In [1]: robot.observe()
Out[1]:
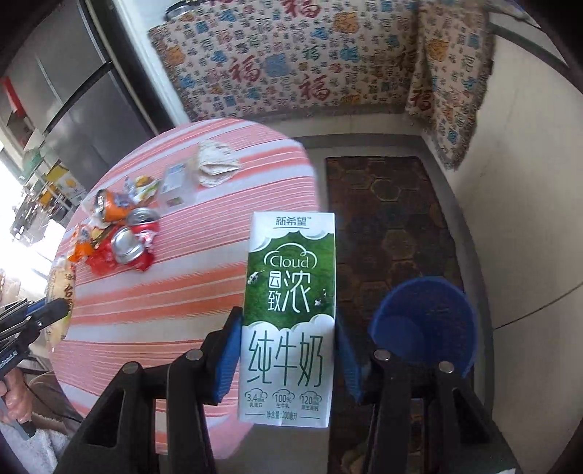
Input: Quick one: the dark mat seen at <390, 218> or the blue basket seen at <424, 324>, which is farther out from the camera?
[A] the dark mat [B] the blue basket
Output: [A]
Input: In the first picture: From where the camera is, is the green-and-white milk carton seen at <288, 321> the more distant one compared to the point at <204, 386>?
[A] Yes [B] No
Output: [A]
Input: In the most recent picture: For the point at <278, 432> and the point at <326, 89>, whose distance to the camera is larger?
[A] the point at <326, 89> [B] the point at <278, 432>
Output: [A]
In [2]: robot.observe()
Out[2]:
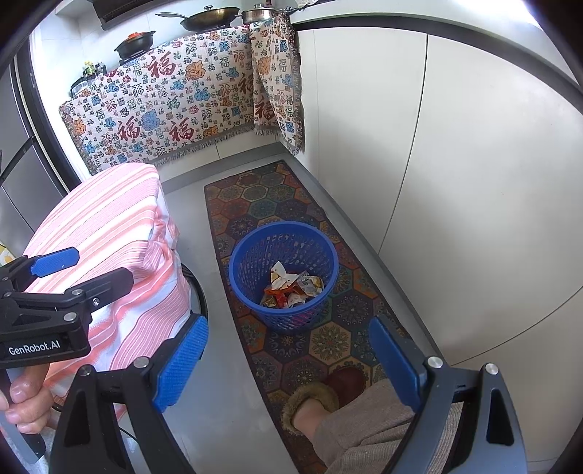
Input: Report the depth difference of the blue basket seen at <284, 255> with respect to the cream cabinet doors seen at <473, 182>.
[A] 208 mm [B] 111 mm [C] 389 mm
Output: [C]
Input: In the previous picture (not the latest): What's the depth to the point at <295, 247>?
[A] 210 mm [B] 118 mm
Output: [B]
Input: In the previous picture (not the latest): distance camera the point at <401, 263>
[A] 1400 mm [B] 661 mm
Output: [B]
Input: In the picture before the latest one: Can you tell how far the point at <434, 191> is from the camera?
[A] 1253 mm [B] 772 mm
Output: [B]
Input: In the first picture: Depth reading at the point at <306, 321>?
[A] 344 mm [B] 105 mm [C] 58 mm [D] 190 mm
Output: [B]
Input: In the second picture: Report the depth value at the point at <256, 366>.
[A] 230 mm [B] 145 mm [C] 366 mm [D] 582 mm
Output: [D]
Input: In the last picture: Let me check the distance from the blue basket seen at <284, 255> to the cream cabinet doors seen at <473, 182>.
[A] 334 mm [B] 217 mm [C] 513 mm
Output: [C]
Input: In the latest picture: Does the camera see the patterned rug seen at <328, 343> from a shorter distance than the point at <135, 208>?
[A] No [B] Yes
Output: [A]
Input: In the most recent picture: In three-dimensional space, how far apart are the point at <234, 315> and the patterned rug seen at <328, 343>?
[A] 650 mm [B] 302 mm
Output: [B]
